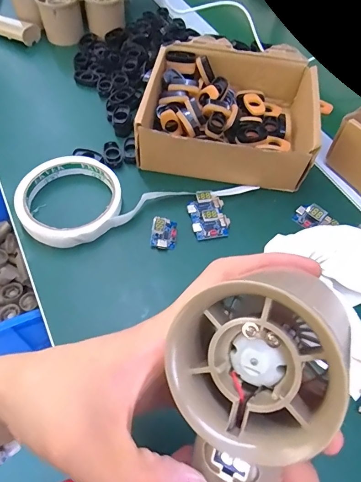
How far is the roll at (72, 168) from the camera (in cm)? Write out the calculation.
Edge pixels: (13, 201), (121, 201)
Actual size: about 9.9 cm
Apparent size = 121 - 13 = 108 px
Focal length: about 360 px
Depth = focal length * actual size / apparent size = 360 * 9.9 / 108 = 33.0 cm
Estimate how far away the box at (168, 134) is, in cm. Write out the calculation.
Edge pixels: (134, 117), (321, 117)
Actual size: about 19.2 cm
Apparent size = 321 - 134 = 187 px
Depth = focal length * actual size / apparent size = 360 * 19.2 / 187 = 37.0 cm
